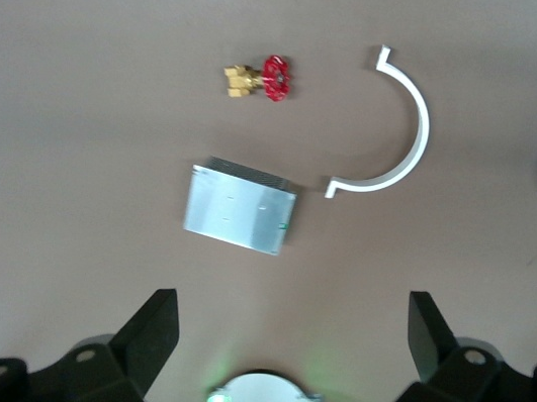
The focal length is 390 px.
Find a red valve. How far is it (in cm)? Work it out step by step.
Position in the image: (275, 69)
Endpoints: (276, 56), (276, 101)
Apparent span = 101 − 56 = 45 px
Physical span ≈ 5.1 cm
Distance = focal length × physical span / apparent span = 390 × 5.1 / 45 = 44.2 cm
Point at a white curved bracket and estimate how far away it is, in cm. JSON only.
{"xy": [391, 177], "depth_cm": 49.4}
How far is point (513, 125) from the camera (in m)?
0.481
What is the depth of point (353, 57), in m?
0.463
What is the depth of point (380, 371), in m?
0.643
